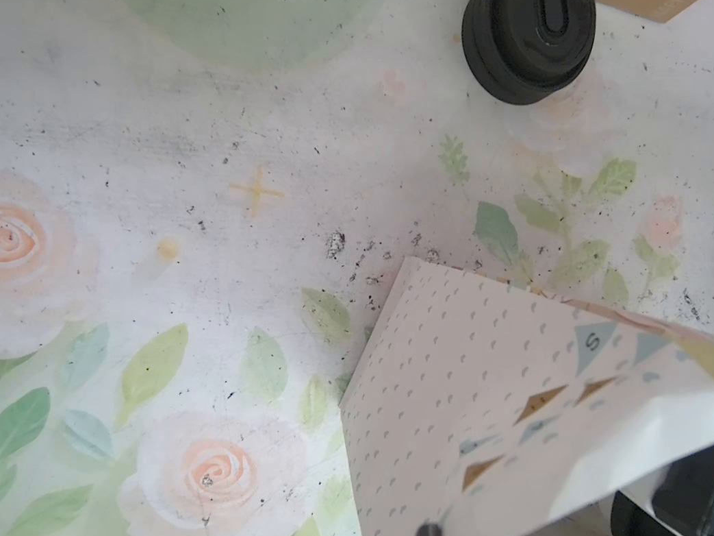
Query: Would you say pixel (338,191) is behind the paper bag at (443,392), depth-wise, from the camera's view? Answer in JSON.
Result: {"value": true}
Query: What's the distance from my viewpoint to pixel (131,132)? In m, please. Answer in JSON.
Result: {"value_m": 0.312}
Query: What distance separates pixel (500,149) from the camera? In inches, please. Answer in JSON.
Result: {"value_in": 13.4}
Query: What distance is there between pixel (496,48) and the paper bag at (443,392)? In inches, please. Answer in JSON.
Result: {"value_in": 9.4}
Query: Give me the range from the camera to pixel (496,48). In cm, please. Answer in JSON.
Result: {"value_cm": 30.9}
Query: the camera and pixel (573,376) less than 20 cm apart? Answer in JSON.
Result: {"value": true}
